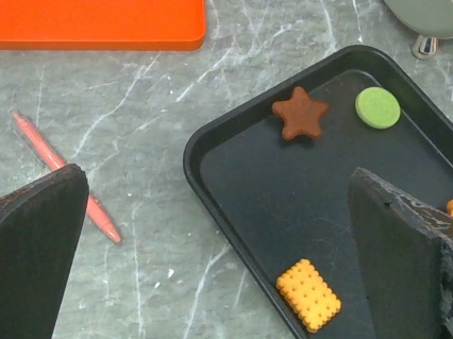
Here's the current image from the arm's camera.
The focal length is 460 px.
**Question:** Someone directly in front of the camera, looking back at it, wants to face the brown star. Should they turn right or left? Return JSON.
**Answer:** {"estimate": "left"}

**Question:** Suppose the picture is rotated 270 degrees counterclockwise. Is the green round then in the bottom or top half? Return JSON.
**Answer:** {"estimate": "bottom"}

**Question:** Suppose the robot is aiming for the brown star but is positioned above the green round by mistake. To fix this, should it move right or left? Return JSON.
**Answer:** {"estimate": "left"}

